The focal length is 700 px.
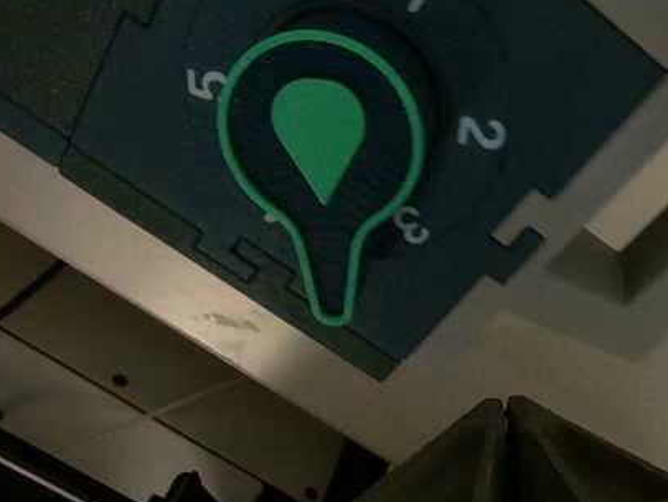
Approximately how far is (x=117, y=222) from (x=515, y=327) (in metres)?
0.166

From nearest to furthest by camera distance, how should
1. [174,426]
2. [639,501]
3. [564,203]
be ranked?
[639,501], [564,203], [174,426]

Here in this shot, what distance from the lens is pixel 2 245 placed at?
0.491m

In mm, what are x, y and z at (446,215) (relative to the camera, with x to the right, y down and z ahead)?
(27, -8, 166)

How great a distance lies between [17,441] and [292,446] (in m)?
0.181

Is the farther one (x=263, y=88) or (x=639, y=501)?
(x=263, y=88)

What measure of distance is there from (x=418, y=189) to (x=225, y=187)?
1.87 inches

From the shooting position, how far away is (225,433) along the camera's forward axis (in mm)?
485

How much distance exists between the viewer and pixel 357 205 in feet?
0.485

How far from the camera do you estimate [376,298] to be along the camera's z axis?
18.3cm

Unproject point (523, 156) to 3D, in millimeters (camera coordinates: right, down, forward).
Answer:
(43, -21, 154)

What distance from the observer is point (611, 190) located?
15.1 cm

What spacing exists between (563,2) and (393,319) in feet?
0.288

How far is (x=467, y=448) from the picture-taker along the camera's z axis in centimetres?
10.6

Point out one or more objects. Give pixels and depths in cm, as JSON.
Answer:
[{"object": "knob", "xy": [322, 134], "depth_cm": 14.2}]

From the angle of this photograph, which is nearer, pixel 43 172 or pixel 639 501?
pixel 639 501

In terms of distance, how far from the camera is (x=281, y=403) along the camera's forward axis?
20.63 inches

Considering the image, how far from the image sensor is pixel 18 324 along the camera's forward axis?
0.473m
